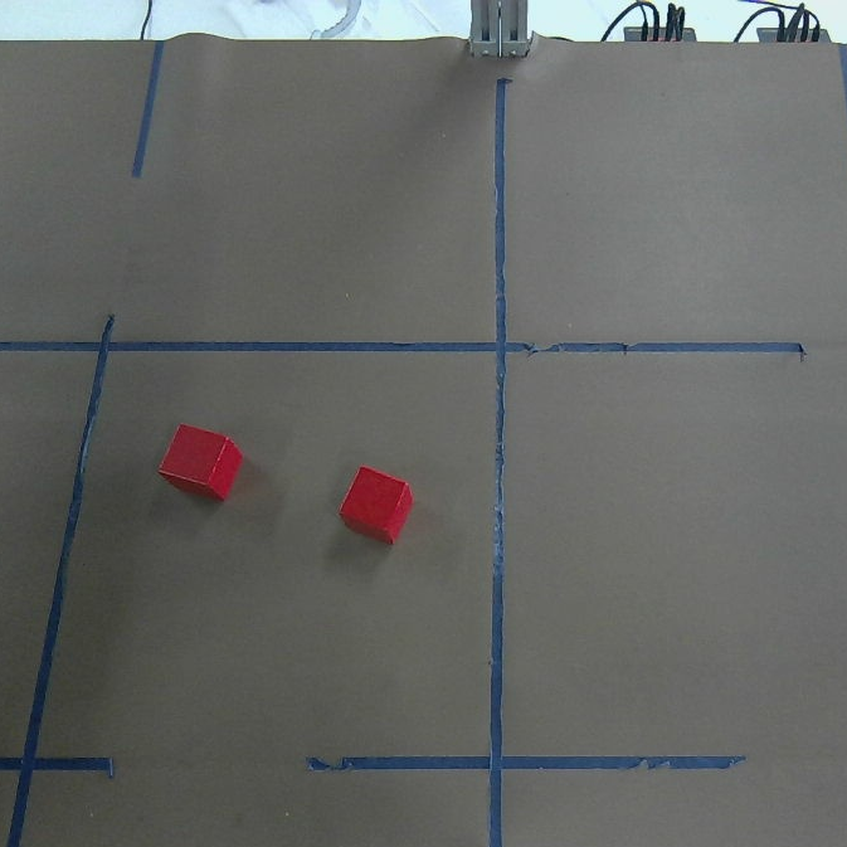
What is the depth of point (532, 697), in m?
0.776
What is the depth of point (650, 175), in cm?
97.7
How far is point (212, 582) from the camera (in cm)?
81.2
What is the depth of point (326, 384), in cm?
88.7
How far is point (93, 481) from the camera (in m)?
0.846
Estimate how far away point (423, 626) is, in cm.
79.4
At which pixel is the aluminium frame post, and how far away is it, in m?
(499, 28), 0.993 m
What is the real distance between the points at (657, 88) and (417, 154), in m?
0.292
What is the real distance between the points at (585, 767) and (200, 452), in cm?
44.2
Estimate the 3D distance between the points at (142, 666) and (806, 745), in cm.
58.9
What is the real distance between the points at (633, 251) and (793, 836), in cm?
58.3
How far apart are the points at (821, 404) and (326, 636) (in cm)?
53.0
